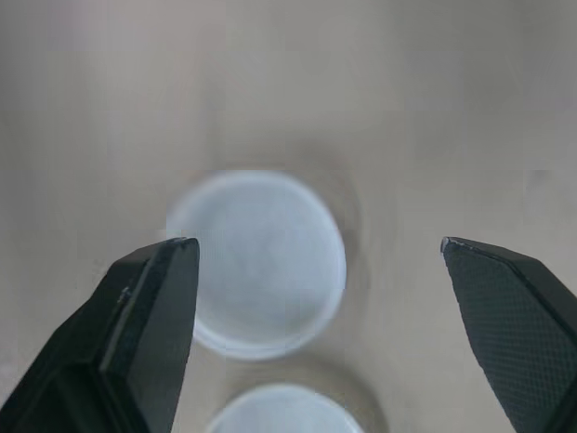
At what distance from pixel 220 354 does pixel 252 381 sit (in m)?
0.014

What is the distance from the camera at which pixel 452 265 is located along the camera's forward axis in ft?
0.317

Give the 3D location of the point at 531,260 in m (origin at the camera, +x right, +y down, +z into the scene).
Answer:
(0.052, 0.009, 0.077)

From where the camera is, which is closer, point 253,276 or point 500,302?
point 500,302

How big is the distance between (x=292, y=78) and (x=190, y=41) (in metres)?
0.040

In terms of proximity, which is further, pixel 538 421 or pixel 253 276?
pixel 253 276

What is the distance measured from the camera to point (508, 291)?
0.236 ft

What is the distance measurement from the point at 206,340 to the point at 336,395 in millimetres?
47

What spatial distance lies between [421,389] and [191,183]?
0.102 meters

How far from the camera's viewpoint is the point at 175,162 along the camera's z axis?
126mm

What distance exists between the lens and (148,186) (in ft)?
0.414

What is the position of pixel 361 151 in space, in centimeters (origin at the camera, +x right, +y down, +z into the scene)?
(2.5, -2.2, 12.5)

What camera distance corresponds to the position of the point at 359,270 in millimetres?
121

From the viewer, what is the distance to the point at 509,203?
4.80 inches

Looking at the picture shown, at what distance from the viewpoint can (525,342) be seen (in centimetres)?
6.8

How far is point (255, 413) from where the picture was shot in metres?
0.119

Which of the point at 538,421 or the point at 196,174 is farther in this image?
the point at 196,174

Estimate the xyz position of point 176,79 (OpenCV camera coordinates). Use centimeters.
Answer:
(-4.0, -4.9, 12.9)

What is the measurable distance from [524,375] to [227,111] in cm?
11.2

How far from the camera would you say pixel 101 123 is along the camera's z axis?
0.424 ft

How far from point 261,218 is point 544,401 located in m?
0.086

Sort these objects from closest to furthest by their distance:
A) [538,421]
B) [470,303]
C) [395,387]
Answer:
1. [538,421]
2. [470,303]
3. [395,387]

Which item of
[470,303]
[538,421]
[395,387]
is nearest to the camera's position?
[538,421]
